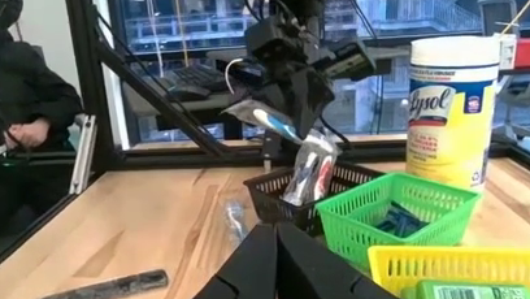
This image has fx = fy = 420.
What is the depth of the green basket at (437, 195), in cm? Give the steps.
Real size: about 17.3 cm
Edge pixels: (326, 237), (476, 193)
Size in pixels = sqrt((476 - 326)^2 + (237 - 193)^2) = 156 px
Depth = focal length * real size / size in pixels = 420 * 17.3 / 156 = 46.6 cm
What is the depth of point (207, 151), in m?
0.808
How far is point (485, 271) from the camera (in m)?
0.354
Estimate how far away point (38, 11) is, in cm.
327.6
